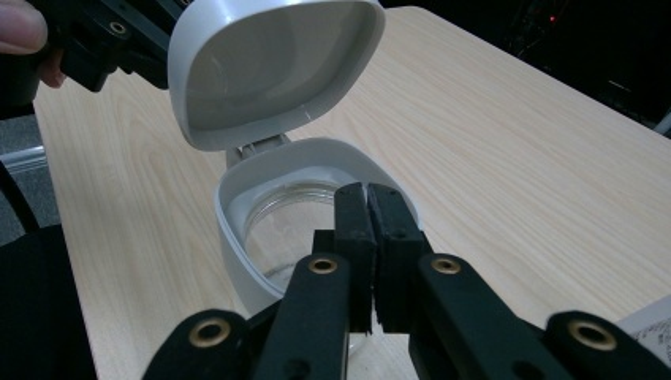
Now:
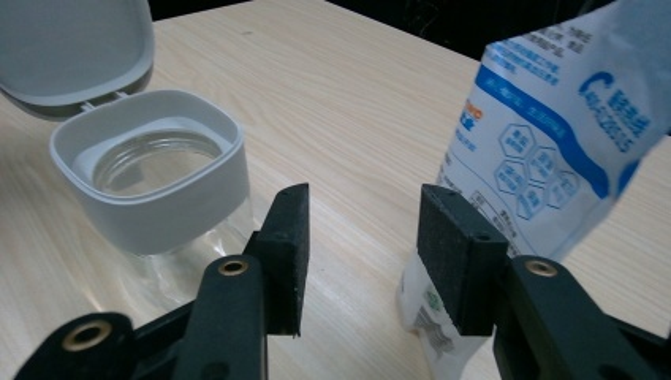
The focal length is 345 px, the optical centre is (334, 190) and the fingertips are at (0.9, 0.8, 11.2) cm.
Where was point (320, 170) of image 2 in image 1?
[442, 226]
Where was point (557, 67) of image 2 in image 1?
out of view
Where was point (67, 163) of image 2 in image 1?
[223, 209]
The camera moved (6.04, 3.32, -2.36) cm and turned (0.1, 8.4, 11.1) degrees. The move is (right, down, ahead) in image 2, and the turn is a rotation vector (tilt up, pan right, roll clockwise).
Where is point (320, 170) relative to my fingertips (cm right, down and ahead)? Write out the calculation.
In image 1: (442, 226)
Lens distortion: small
With the camera's turn undone = (442, 226) rotated by (-0.1, -8.4, -11.1) degrees = (394, 209)
Shift in x = 394 - 320 = 74 px
Pixels from centre = 394 - 334 = 60 px
Depth = (focal length × move right - pixels from centre × move ahead) / shift = (345 × 6.04 - 60 × (-2.36)) / 74 = (2083.8 - (-141.6)) / 74 = 2225.4 / 74 = 30.1 cm
Right of the camera = (x - centre x) × depth / focal length = (320 - 334) × 30.1 / 345 = -1.2 cm
Down from the camera = (y - centre y) × depth / focal length = (170 - 190) × 30.1 / 345 = -1.7 cm
From the fingertips = (right, down, depth) - fingertips = (-1.2, -1.7, 30.1) - (0.9, 0.8, 11.2) = (-2.1, -2.5, 18.9) cm
Between the fingers? no
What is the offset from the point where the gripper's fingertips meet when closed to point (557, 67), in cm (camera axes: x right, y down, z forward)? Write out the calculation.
In image 1: out of view, so can't triangulate
Depth by eye ≈ 10.9 cm
Right of the camera ≈ 7.2 cm
Down from the camera ≈ -4.0 cm
From the fingertips = (right, down, depth) - fingertips = (7.2, -4.0, 10.9) - (0.9, 0.8, 11.2) = (6.3, -4.8, -0.3) cm
Between the fingers? no
